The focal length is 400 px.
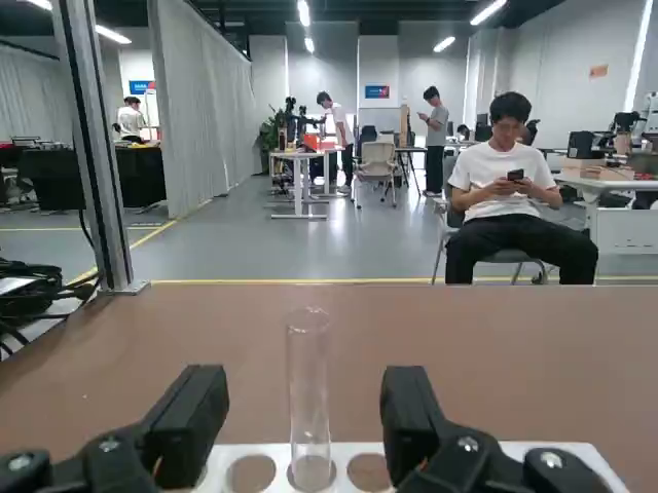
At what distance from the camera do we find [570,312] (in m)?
0.554

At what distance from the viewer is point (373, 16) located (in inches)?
240.56

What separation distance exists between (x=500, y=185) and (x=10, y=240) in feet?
14.378

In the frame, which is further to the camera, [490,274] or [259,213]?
[259,213]

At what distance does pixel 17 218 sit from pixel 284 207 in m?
3.194

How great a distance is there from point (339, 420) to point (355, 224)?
13.060 feet

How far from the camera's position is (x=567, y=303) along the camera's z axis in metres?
0.583

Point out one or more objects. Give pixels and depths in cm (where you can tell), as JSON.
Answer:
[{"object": "rack", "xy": [251, 469], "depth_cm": 19.0}, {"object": "clear test tube", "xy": [307, 386]}, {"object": "pale curtain", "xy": [205, 92], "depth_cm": 530.2}, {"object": "person", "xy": [509, 200], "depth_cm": 198.7}, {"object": "phone", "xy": [516, 174]}]

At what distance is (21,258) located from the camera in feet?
10.895

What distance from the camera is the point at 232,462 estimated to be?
0.190m

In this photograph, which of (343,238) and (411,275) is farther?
(343,238)

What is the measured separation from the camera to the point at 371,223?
14.106 feet

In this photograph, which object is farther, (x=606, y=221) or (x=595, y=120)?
(x=595, y=120)

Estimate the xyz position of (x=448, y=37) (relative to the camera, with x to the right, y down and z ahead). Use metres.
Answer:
(1.787, -3.275, 6.051)

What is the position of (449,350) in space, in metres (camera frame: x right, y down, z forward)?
(0.138, 0.117, 0.466)

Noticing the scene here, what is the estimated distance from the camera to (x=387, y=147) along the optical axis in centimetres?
481.3

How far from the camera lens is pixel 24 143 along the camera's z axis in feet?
16.741

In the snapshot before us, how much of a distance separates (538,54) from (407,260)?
15.950ft
